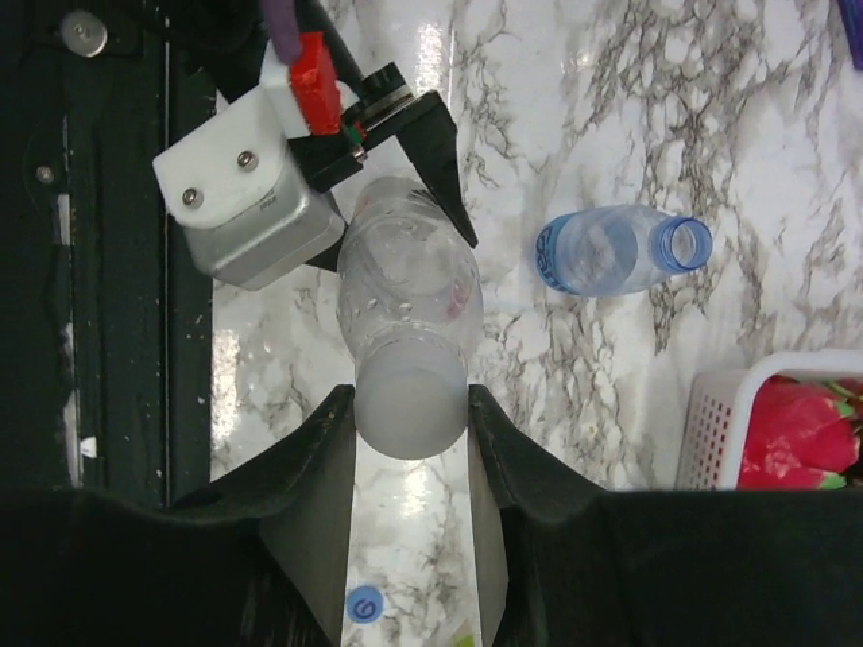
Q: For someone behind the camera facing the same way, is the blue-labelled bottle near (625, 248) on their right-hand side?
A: yes
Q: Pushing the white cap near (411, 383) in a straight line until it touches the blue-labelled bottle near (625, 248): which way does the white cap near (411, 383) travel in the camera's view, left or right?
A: right
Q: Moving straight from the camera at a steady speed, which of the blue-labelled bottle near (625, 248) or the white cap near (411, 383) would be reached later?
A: the blue-labelled bottle
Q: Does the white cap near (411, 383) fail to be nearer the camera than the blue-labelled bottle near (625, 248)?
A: no
